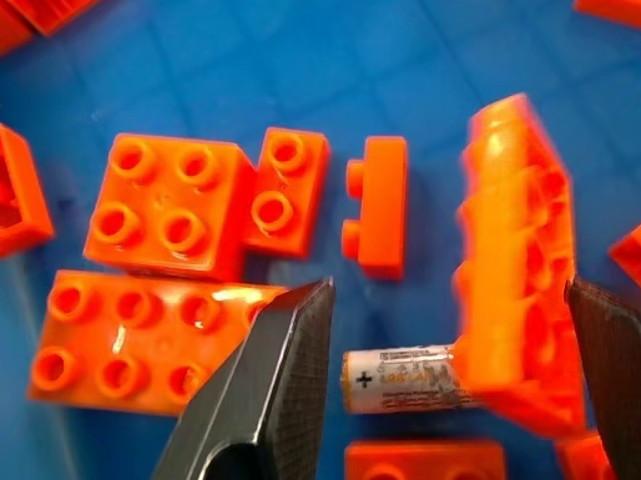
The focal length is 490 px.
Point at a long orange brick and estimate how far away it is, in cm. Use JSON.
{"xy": [519, 267], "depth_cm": 8.7}
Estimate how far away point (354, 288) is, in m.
0.128
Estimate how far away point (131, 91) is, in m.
0.149
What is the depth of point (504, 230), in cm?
8.9
